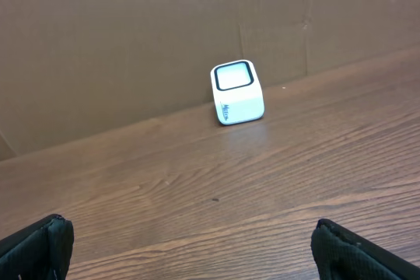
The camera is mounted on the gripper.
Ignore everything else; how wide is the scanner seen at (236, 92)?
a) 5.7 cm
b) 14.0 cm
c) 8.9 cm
c)

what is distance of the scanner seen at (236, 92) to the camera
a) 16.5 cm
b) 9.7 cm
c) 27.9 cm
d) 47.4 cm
d)

